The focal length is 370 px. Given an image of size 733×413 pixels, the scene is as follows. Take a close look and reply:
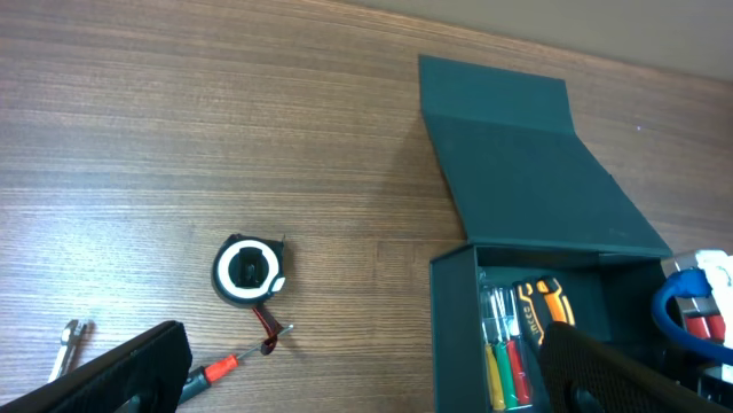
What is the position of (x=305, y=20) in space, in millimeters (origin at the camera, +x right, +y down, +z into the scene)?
(-69, -210, 414)

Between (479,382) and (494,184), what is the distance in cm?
17.5

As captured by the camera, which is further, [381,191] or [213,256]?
[381,191]

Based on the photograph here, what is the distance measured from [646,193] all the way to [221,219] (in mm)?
490

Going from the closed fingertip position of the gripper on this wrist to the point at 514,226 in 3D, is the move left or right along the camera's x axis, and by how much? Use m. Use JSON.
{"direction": "right", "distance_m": 0.126}

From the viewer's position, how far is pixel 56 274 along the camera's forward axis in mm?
287

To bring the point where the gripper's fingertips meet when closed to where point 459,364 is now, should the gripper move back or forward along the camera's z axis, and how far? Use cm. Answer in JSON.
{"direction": "forward", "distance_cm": 19.8}

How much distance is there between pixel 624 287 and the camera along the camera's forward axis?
1.209 ft

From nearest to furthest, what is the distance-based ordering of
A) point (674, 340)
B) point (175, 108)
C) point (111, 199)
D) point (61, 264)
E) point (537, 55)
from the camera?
point (674, 340), point (61, 264), point (111, 199), point (175, 108), point (537, 55)

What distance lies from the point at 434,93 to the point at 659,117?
1.079 feet

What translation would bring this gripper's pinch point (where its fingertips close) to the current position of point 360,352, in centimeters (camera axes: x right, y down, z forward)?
(-0.5, 9.1, 22.5)

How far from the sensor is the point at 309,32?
410 millimetres

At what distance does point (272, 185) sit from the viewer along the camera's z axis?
1.142 feet

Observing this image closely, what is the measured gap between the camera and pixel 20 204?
11.62 inches

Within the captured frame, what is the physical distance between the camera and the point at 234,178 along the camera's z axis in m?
0.342

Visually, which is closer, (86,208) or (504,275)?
(86,208)

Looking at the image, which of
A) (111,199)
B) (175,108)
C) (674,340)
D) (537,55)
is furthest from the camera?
(537,55)

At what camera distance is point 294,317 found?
0.317 metres

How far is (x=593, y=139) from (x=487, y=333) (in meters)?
0.288

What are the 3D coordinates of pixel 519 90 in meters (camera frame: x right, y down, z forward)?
(0.187, -0.145, 0.455)

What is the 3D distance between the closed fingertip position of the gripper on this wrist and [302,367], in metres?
0.239

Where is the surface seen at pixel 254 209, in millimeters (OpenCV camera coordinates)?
(-102, 1, 338)

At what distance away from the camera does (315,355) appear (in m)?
0.312

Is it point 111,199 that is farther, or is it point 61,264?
point 111,199

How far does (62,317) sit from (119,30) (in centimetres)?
26.9

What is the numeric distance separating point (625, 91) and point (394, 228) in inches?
15.58

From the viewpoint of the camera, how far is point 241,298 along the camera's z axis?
0.277 metres
